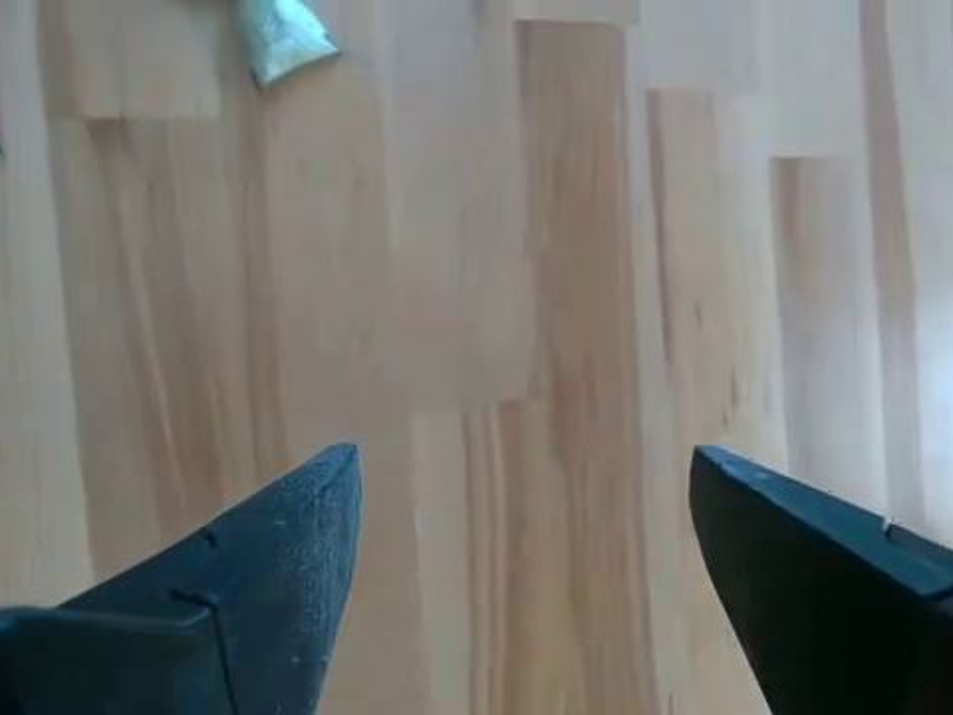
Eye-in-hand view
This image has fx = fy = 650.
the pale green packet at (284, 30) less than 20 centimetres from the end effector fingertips Yes
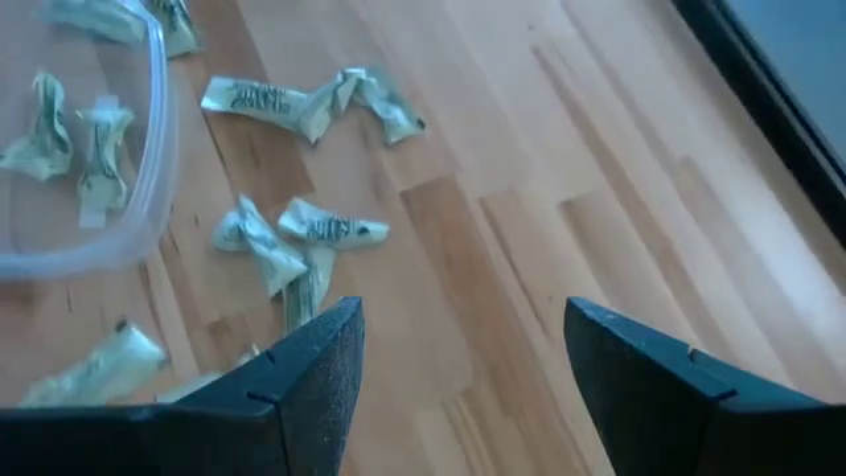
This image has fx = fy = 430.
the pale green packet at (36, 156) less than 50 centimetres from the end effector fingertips Yes
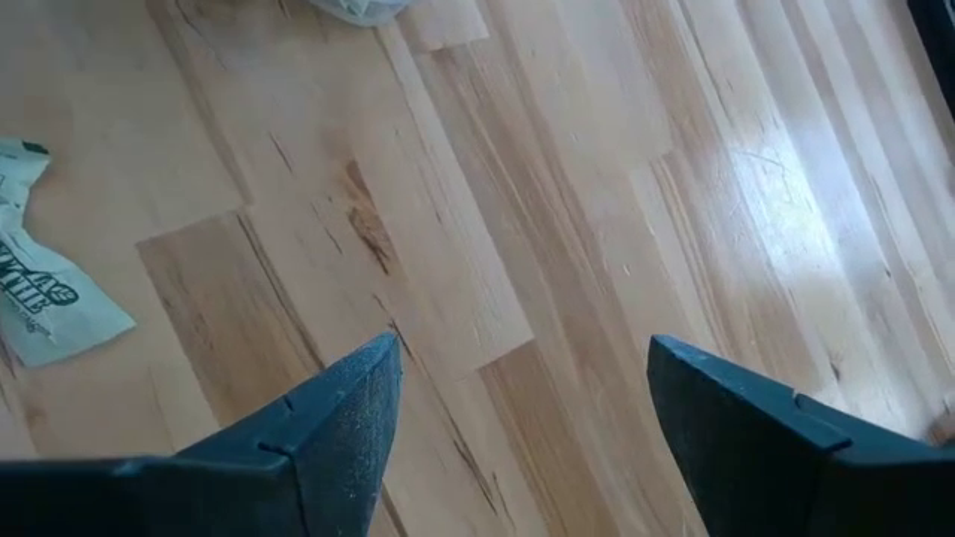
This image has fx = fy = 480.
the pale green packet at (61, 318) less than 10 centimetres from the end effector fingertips No
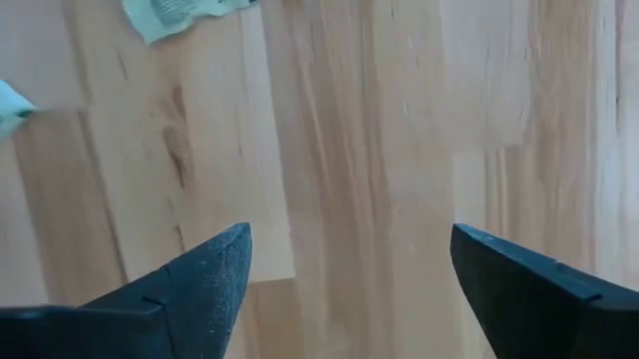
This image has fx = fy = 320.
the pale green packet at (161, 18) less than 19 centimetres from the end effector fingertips Yes
